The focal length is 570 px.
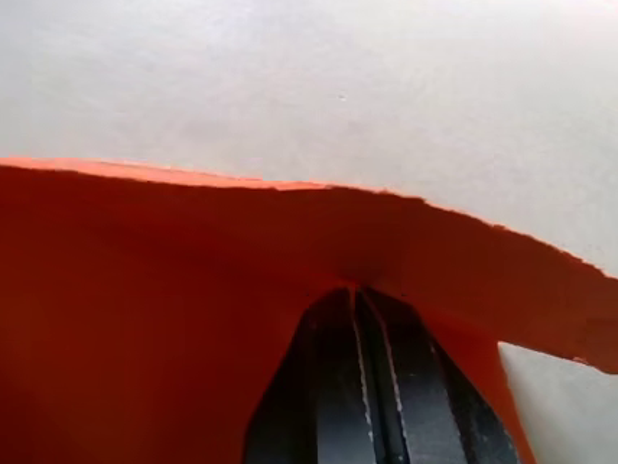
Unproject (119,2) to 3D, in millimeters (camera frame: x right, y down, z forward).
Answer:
(-61, -73, 186)

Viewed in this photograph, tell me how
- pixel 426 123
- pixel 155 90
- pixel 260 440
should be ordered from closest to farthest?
pixel 260 440, pixel 155 90, pixel 426 123

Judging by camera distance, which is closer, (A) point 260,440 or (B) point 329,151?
(A) point 260,440

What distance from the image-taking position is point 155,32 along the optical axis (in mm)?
182

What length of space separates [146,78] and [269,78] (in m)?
0.042

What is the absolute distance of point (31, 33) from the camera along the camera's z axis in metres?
0.158

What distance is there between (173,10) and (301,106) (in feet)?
0.180

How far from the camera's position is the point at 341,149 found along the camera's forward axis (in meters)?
0.179

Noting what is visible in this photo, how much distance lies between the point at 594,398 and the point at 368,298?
0.092 m

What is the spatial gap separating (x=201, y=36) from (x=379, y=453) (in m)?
0.163

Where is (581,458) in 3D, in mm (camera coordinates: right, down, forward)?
(62, 52, 126)

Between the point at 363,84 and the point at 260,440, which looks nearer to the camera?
the point at 260,440

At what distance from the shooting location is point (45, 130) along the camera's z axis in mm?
136

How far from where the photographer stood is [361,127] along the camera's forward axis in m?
0.192

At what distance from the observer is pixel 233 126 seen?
166mm

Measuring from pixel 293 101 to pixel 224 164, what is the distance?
44 mm

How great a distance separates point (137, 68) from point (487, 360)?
0.124 meters

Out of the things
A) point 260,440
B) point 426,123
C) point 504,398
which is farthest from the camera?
point 426,123

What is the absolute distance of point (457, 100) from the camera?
0.232 meters

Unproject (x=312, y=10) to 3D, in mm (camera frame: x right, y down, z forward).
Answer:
(1, -89, 235)

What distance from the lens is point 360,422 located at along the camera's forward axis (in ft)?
0.200

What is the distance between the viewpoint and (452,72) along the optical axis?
250 millimetres
